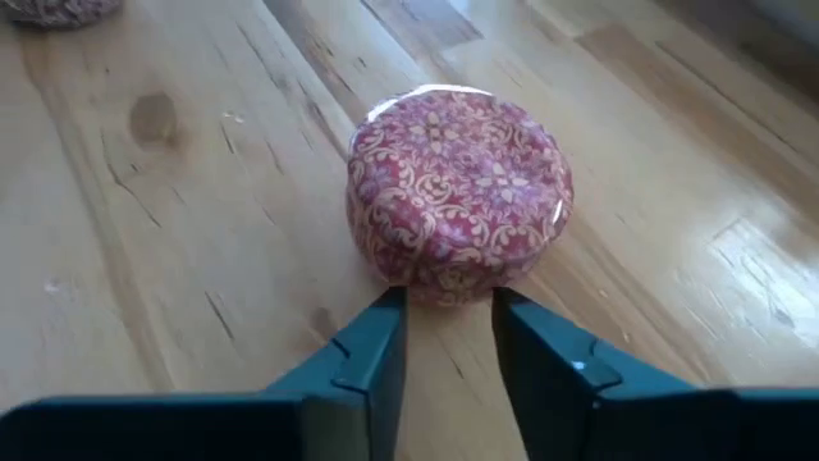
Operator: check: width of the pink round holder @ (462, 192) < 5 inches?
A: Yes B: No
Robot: A: Yes
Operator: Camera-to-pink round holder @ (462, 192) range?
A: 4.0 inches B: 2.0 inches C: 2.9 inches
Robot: A: 4.0 inches
